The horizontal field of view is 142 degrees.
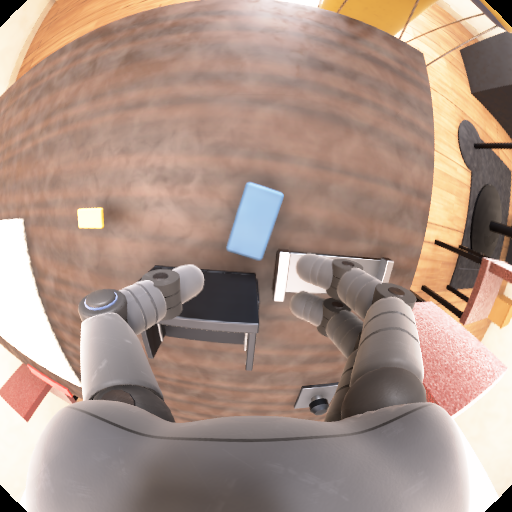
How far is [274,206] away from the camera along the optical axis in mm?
239

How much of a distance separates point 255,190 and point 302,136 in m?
0.10

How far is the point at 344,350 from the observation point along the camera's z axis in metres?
0.10

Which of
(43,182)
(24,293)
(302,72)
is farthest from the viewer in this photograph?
(24,293)

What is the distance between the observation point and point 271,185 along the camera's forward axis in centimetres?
25.3

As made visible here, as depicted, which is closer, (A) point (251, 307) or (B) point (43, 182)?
(A) point (251, 307)

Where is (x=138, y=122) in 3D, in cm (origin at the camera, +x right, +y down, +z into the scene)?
(-16.5, -18.8, 21.6)

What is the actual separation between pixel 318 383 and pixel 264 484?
462 millimetres

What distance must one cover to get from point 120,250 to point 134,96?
0.24m

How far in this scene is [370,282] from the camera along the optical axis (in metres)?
0.10

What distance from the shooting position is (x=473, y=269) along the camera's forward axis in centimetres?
116.9

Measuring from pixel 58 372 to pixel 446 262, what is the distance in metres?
2.33

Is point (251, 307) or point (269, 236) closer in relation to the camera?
point (251, 307)

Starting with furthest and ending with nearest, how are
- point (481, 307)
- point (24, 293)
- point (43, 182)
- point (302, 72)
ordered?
1. point (481, 307)
2. point (24, 293)
3. point (43, 182)
4. point (302, 72)

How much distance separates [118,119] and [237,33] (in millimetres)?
218

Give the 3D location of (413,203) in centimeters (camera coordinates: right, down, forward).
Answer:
(25.7, -8.6, 26.2)

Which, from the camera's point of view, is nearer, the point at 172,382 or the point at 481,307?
the point at 172,382

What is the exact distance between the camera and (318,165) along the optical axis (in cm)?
24.6

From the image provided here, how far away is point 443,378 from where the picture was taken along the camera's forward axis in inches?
12.13

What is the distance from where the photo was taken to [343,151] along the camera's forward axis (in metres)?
0.24

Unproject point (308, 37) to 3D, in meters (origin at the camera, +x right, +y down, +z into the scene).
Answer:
(0.079, -0.327, 0.177)

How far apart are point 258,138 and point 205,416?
613 mm

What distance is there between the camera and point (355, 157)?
0.793 ft
